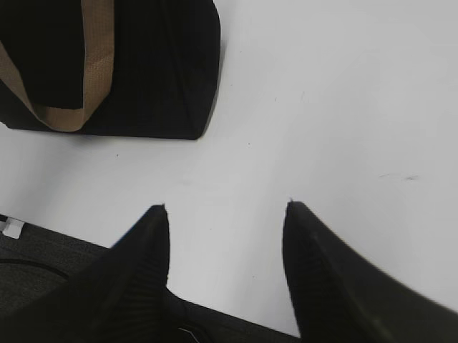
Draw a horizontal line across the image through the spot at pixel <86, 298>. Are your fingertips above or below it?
Above.
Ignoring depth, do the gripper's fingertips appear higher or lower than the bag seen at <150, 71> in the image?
Lower.
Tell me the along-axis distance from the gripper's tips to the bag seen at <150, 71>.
Around 23.4 cm.
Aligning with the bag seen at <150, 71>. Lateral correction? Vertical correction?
Left 6.7 cm; up 1.2 cm.
